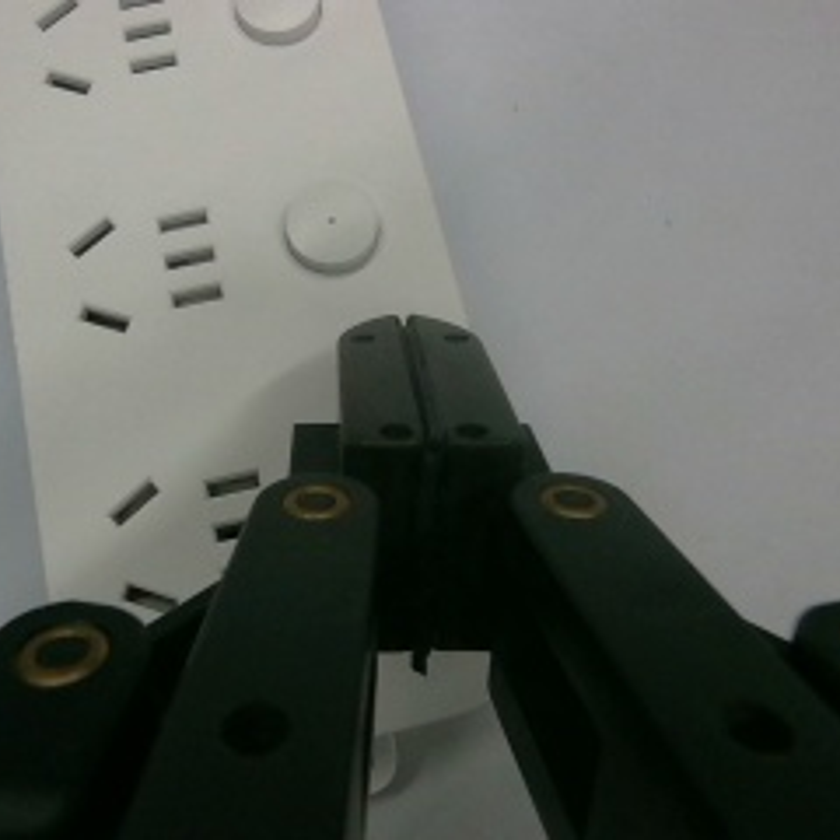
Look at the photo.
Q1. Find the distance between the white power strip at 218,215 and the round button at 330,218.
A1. It's about 18 mm.

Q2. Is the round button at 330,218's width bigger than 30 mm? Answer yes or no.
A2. no

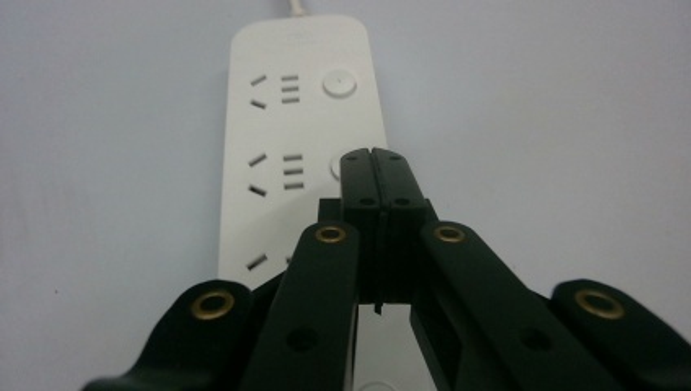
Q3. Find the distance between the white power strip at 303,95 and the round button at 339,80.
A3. It's about 18 mm.

